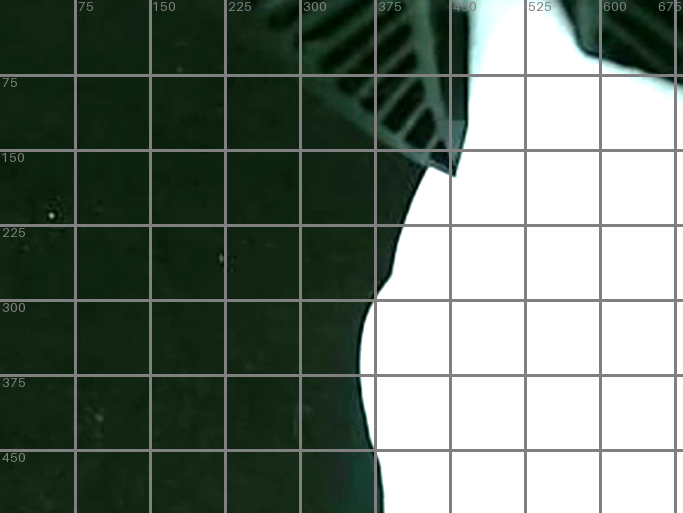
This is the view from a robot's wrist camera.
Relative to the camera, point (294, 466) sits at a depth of 19.2 centimetres.
